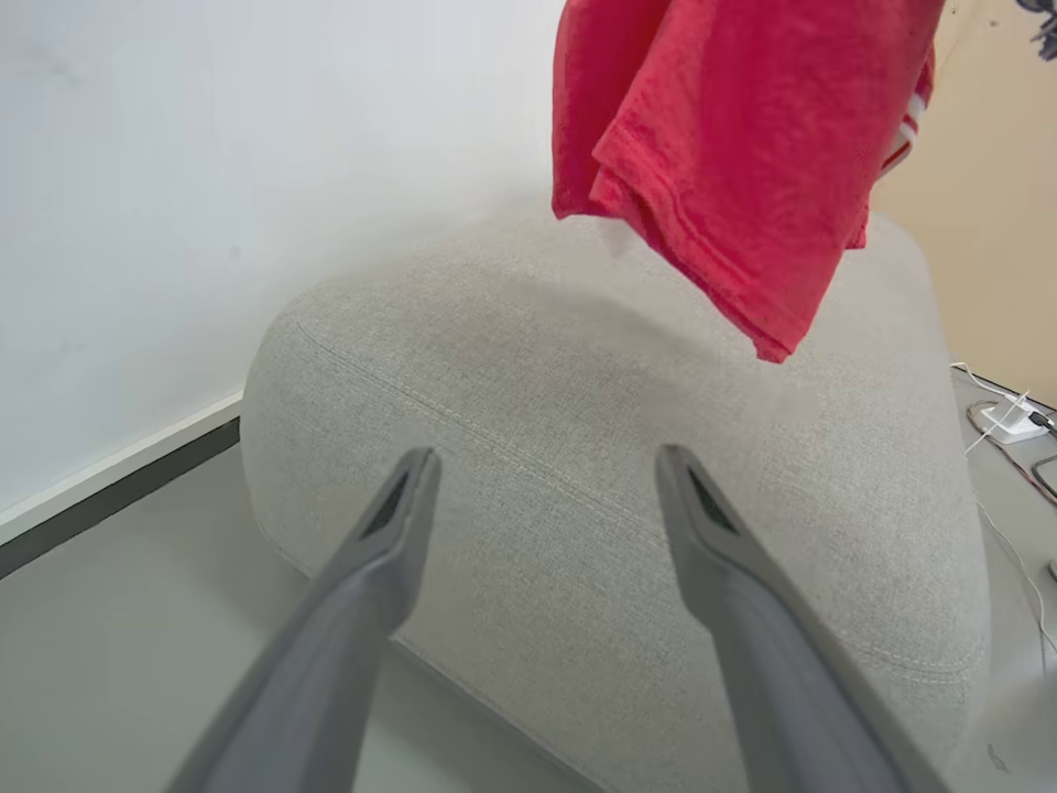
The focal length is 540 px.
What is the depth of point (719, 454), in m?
0.341
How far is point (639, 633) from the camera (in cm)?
31.0
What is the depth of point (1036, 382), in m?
1.335
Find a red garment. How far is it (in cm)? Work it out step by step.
Position in the image: (733, 128)
Opposite edges: (555, 181), (873, 181)
Size in the image = 873 - 555 = 318 px
Physical size: about 15.6 cm
Distance from the camera = focal length * physical size / size in the image = 540 * 15.6 / 318 = 26.5 cm
